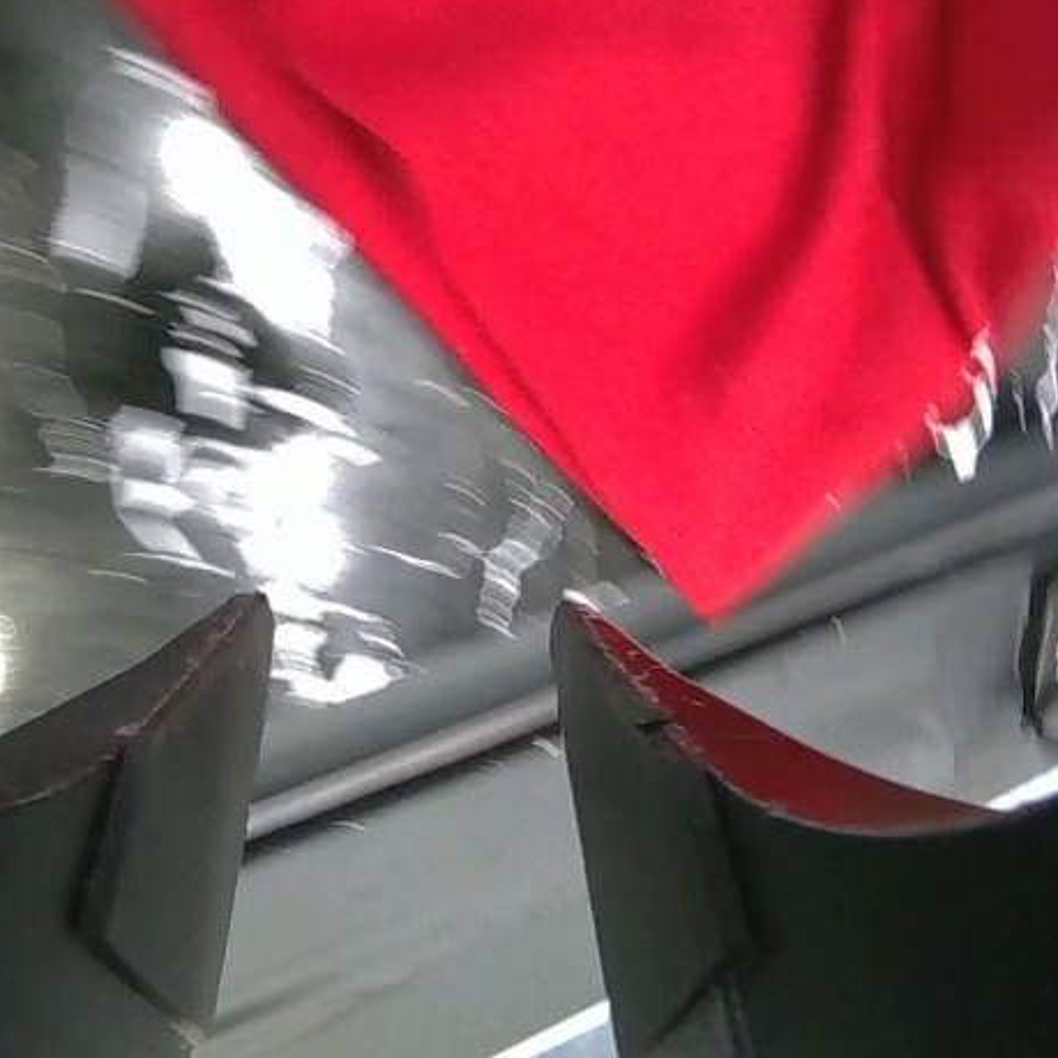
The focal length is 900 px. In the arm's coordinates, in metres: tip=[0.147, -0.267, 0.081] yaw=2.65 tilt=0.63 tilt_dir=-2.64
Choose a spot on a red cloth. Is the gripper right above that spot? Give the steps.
Red cloth: at (713, 203)
Spot straight below the gripper: (303, 496)
Gap right in the image: about 0.099 m
Gap up in the image: about 0.065 m
Image right, in the arm's axes = (cos(yaw), sin(yaw)) = (cos(2.65), sin(2.65)) = (-0.882, 0.472)
Image up, in the arm's axes = (-sin(yaw), cos(yaw)) = (-0.472, -0.882)
Move = gap right * image right + gap up * image up = 0.099 * (-0.882, 0.472) + 0.065 * (-0.472, -0.882) = (-0.118, -0.011) m
Target = tip + move = (0.147, -0.267) + (-0.118, -0.011) = (0.029, -0.278) m
Length of the move = sqrt((-0.118)^2 + (-0.011)^2) = 0.119 m
Lined up (within 0.02 m)? 0.119 >= 0.02, so no
